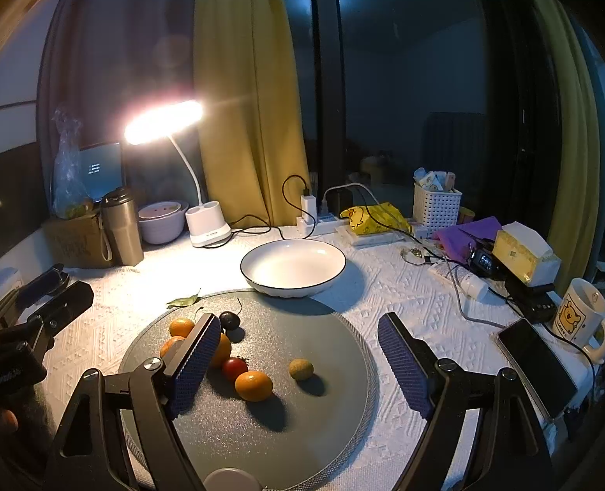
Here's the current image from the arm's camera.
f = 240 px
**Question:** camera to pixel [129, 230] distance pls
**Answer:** 0.414 metres.

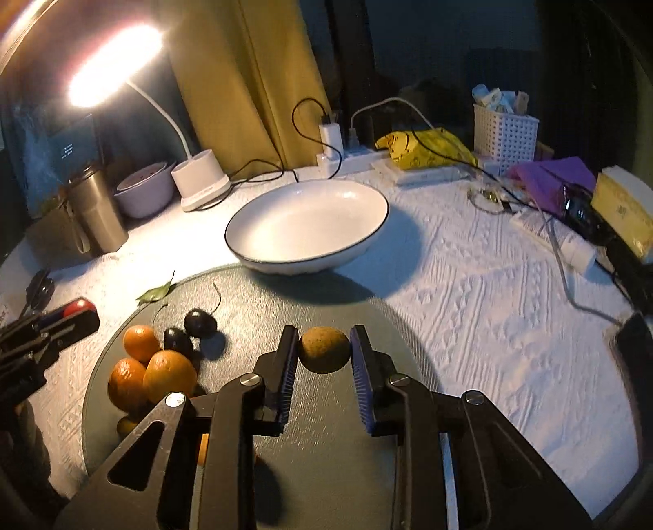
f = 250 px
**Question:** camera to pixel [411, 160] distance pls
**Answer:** 0.323 metres.

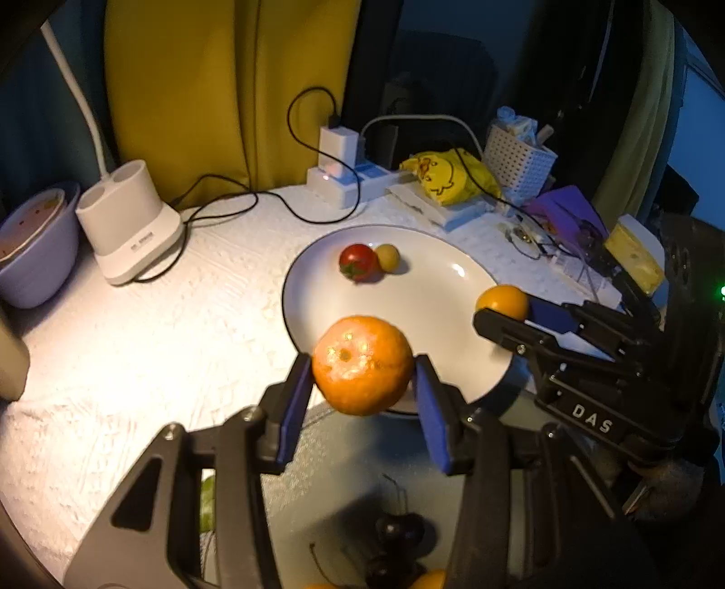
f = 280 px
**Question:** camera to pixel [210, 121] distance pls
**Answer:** 0.216 metres.

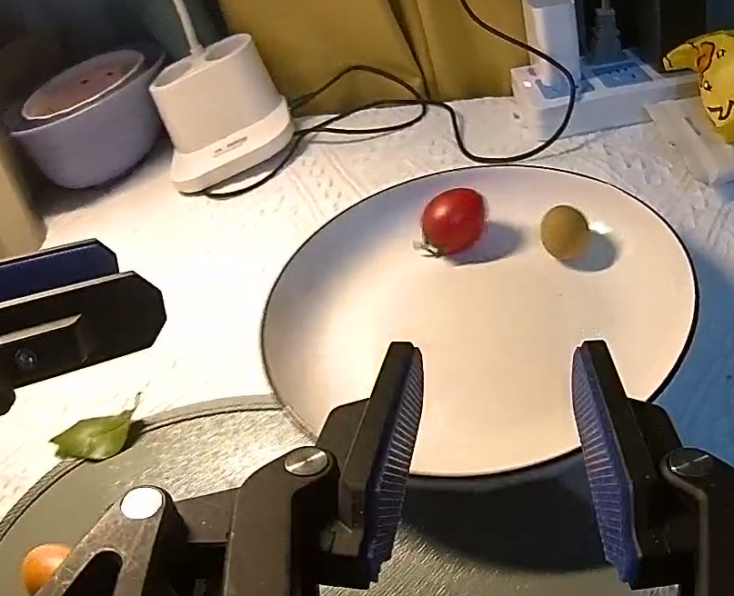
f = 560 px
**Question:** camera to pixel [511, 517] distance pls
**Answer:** 0.177 metres.

